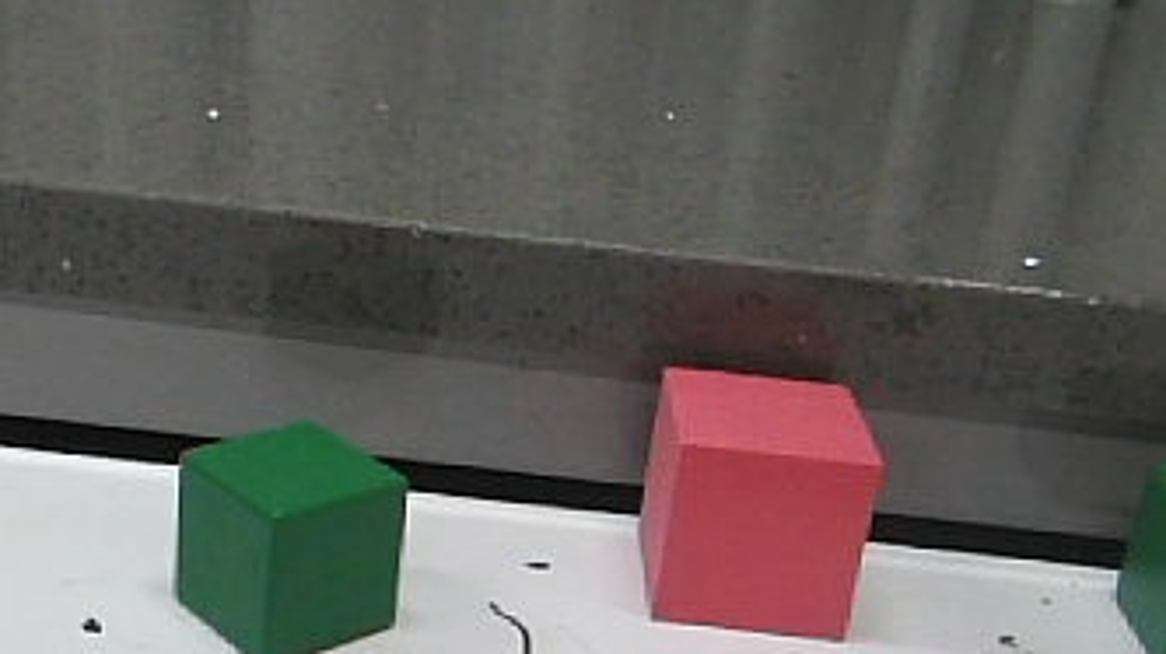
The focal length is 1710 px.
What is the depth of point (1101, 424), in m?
0.565
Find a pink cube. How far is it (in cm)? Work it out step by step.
Location: (765, 470)
Edges: (746, 628), (776, 378)
Span in the image = √((776 − 746)² + (628 − 378)²) = 252 px
Real span ≈ 8.0 cm
Depth = focal length × real span ÷ span in the image = 1710 × 8.0 ÷ 252 = 54.3 cm
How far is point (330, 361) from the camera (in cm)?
58.0
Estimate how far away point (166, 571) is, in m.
0.523
